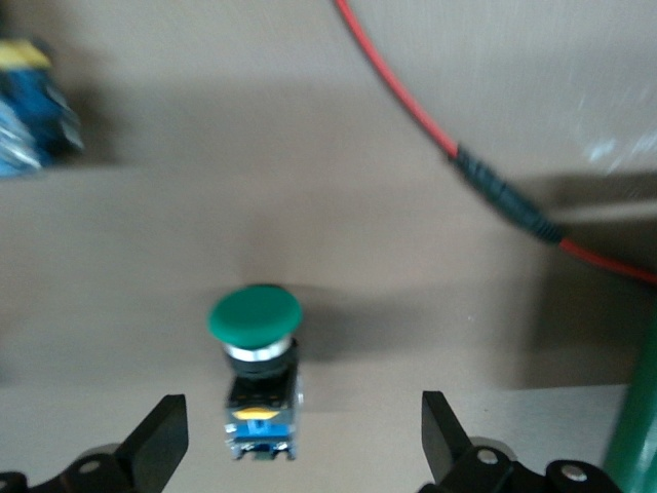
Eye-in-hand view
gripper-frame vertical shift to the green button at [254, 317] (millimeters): 34 up
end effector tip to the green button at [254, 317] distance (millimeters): 41
